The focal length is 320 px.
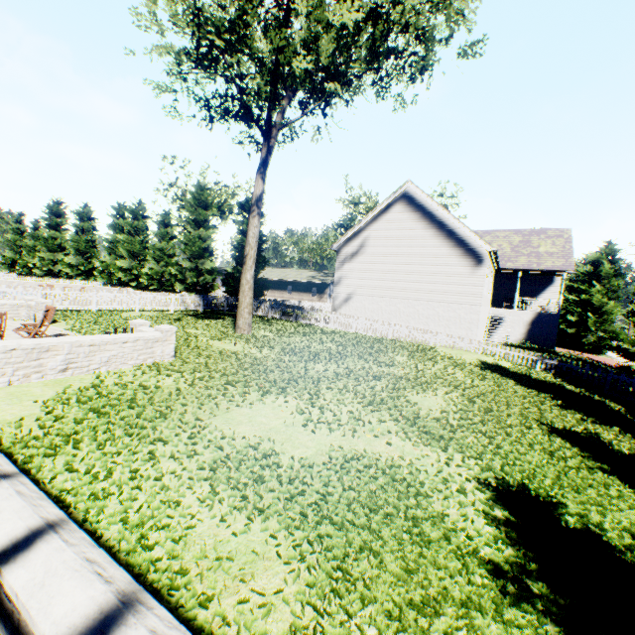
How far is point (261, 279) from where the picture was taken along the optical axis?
1289 inches

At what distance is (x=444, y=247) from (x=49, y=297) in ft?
76.8

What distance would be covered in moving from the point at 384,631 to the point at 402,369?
9.52 m

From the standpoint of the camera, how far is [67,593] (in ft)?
4.91

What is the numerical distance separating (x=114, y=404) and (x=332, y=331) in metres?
15.4

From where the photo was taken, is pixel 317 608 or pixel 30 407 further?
pixel 30 407

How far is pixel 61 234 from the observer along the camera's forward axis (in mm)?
49750

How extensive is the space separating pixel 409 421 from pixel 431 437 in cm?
71

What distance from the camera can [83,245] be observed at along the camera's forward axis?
44719mm

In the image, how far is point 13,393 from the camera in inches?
237

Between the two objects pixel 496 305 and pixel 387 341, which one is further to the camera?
pixel 496 305

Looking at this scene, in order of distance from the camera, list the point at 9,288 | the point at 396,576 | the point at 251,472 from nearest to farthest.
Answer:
the point at 396,576, the point at 251,472, the point at 9,288

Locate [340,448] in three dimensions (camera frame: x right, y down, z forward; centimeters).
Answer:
(41, 231, 559)

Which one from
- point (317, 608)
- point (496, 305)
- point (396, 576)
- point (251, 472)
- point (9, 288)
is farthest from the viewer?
point (496, 305)

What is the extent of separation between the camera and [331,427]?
6.20 m

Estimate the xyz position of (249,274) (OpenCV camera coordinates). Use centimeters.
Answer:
(-340, -216, 1590)

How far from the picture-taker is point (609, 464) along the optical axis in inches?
276

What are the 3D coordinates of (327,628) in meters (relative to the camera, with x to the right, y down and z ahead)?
(0.09, 2.55, 2.61)

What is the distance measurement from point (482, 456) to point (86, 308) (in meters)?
21.8

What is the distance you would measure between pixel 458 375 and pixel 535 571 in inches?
348

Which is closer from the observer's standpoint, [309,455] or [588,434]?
[309,455]

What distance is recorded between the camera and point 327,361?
11234 mm

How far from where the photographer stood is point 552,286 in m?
27.5
